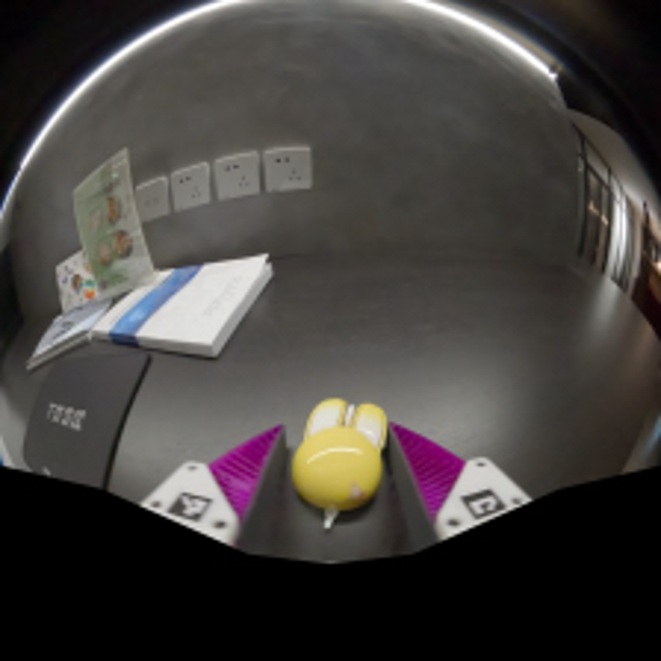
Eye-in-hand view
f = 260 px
camera-to-spot at x=125, y=243 distance:
14.9 inches
direct distance the spot at x=293, y=326–the spot at x=361, y=149:
14.8 inches
the spot at x=376, y=166 to the spot at x=464, y=296 dist:
12.0 inches
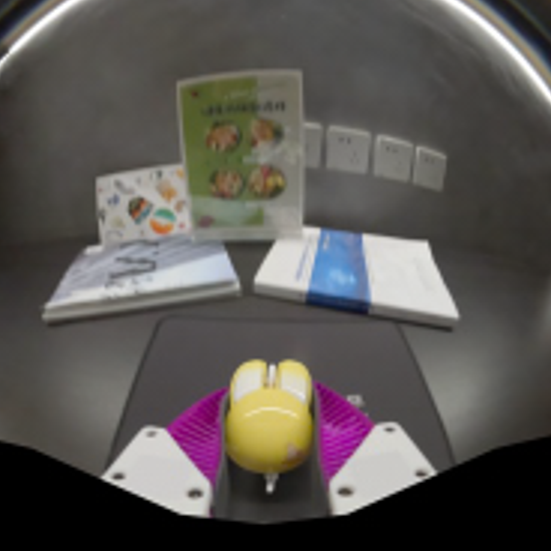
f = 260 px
camera-to-spot at x=402, y=402 distance:
8.2 inches
direct distance the spot at x=76, y=381–the spot at x=199, y=348:
5.8 inches
the spot at x=85, y=309 to the spot at x=268, y=330 dist:
9.8 inches
